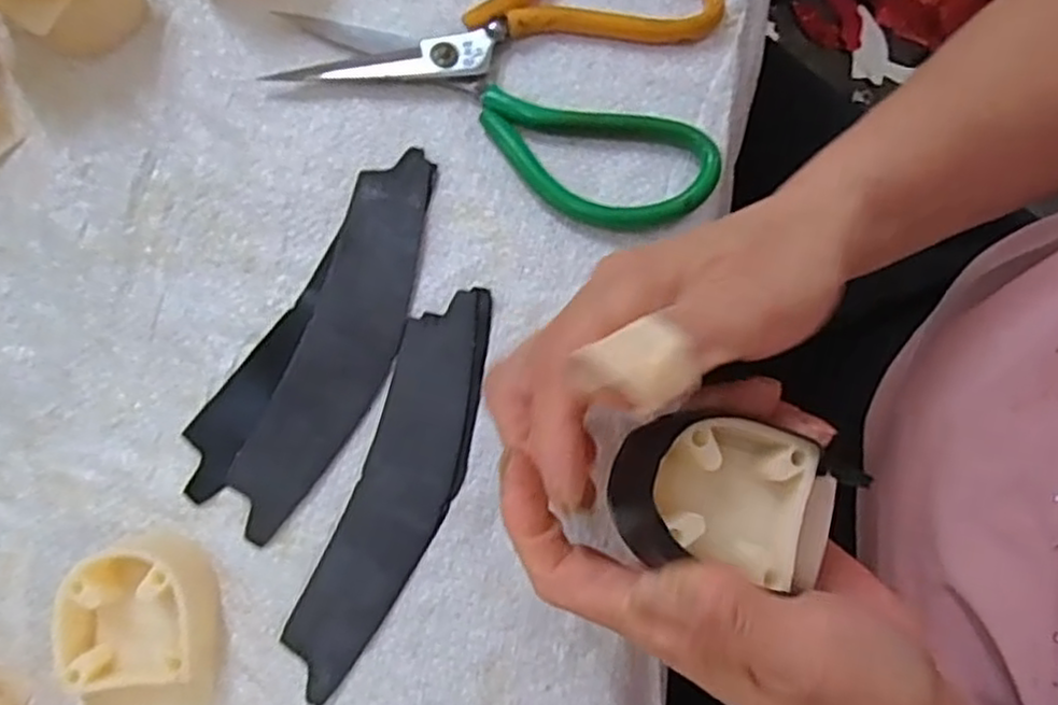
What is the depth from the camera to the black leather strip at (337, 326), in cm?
29.7
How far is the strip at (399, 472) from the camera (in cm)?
28.6
